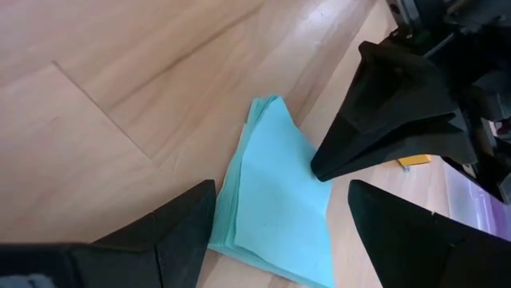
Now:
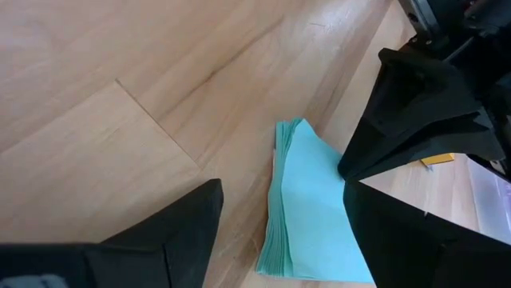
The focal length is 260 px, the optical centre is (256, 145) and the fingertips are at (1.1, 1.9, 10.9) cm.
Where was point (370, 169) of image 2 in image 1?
[344, 166]
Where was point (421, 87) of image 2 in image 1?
[399, 83]
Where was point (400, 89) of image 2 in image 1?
[378, 85]
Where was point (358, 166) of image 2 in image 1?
[331, 163]
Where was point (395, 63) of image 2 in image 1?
[375, 57]
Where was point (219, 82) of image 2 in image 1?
[183, 70]
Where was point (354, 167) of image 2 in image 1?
[327, 164]
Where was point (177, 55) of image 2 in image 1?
[136, 37]
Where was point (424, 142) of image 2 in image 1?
[399, 142]
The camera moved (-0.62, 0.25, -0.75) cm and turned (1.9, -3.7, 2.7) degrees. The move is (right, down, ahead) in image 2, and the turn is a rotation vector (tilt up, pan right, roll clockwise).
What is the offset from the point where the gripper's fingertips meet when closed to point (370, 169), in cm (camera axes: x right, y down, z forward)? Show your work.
Match in image 1: (344, 166)
Lens distortion: small
Without the rotation = (344, 166) rotated by (-1.9, 3.7, -2.7) degrees = (365, 171)
Disparity in x = 365 - 370 = -5 px, too small to triangulate
Depth by eye ~ 14.0 cm
Right of the camera = (x - centre x) * depth / focal length = (370 - 256) * 14.0 / 260 = 6.1 cm
Down from the camera = (y - centre y) * depth / focal length = (169 - 145) * 14.0 / 260 = 1.3 cm
Offset = (right, down, depth) - fingertips = (6.1, 1.3, 14.0) - (1.1, 1.9, 10.9) = (5.0, -0.6, 3.1) cm
Between the fingers? no
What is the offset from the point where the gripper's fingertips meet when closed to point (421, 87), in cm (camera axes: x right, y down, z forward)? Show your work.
Match in image 1: (399, 83)
Lens distortion: small
Without the rotation = (399, 83) rotated by (-1.9, 3.7, -2.7) degrees = (417, 83)
Disparity in x = 417 - 421 = -4 px, too small to triangulate
Depth by eye ~ 13.9 cm
Right of the camera = (x - centre x) * depth / focal length = (421 - 256) * 13.9 / 260 = 8.8 cm
Down from the camera = (y - centre y) * depth / focal length = (87 - 145) * 13.9 / 260 = -3.1 cm
Offset = (right, down, depth) - fingertips = (8.8, -3.1, 13.9) - (1.1, 1.9, 10.9) = (7.7, -5.0, 3.0) cm
Between the fingers? no
